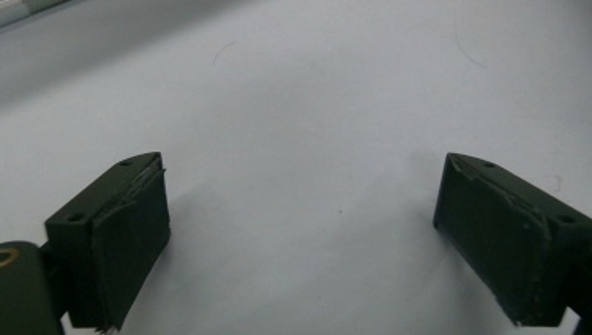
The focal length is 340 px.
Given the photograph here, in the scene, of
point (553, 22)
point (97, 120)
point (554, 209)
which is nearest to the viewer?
point (554, 209)

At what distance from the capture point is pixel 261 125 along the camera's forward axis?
0.381ft

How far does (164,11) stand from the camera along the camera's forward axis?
14.3cm

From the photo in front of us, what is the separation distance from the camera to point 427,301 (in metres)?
0.092

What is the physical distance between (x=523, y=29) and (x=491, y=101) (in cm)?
4.2

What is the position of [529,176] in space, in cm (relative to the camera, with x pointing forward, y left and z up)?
(10.2, -6.8, -0.3)

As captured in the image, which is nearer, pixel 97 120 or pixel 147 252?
pixel 147 252

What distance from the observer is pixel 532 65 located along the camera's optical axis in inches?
5.20

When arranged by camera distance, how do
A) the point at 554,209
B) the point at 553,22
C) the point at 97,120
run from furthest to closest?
the point at 553,22
the point at 97,120
the point at 554,209

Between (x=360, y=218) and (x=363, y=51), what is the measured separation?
68 millimetres

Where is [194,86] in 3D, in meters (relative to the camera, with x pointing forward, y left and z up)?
(0.124, 0.037, 0.030)

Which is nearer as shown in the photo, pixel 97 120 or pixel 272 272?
pixel 272 272

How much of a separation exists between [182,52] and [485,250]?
120 mm

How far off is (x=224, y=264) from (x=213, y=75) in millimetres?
70

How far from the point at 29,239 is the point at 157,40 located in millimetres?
86

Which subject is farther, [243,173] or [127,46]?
[127,46]

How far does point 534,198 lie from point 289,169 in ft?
0.208

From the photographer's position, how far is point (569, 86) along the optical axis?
0.128 meters

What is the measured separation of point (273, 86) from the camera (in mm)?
124

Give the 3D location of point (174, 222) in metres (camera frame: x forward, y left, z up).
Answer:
(0.100, 0.036, -0.016)

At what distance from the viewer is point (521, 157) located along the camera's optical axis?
10.8cm

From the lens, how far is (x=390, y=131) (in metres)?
0.116

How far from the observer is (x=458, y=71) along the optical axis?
130 mm
